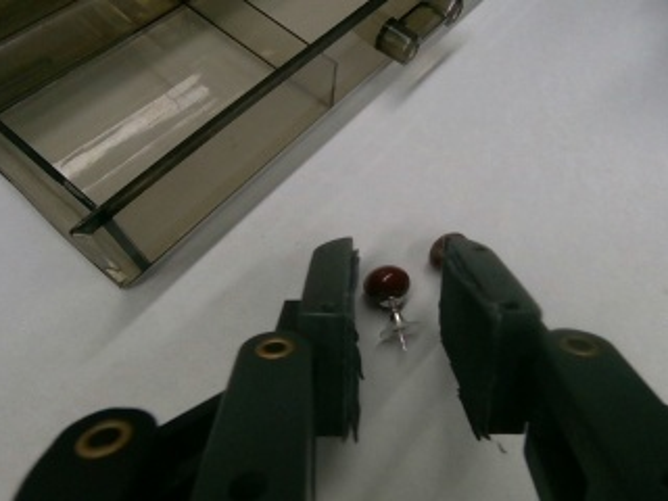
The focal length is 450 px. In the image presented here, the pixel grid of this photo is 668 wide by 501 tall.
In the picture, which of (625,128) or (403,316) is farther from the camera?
(625,128)

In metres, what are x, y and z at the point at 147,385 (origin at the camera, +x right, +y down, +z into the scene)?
(-0.042, 0.030, 0.104)

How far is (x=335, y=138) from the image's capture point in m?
0.14

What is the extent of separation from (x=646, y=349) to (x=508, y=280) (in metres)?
0.07

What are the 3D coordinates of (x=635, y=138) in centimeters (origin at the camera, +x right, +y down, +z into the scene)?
(9.9, -3.7, 14.4)

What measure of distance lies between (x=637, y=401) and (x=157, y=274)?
0.10 m

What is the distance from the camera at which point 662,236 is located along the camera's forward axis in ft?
0.42

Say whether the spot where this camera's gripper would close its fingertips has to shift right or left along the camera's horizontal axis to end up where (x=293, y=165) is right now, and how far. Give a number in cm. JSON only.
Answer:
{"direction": "left", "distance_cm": 2.6}

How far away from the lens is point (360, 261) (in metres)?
0.12

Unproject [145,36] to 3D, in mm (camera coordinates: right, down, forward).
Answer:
(-61, -69, 148)

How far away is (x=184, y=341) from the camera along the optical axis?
10.8cm

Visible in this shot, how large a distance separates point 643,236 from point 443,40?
3.65 inches

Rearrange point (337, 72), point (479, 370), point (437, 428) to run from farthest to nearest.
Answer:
point (337, 72)
point (437, 428)
point (479, 370)

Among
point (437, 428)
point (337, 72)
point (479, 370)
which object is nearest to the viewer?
point (479, 370)

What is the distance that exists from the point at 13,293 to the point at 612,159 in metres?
0.17

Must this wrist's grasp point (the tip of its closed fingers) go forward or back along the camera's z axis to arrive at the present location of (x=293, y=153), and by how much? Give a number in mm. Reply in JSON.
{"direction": "forward", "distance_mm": 21}

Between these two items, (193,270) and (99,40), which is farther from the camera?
(99,40)

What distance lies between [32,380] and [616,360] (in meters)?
0.12

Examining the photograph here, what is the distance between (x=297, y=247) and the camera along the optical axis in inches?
4.75

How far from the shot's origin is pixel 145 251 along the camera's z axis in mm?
108

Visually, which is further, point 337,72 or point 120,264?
point 337,72

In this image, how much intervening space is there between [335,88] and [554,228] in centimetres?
7.5

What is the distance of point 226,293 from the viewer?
0.375ft

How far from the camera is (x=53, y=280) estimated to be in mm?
113

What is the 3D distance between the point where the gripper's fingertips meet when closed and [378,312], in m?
0.008

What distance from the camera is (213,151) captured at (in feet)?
0.34

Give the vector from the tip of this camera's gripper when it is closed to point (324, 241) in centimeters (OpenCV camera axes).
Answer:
(-1.6, -1.0, 0.9)
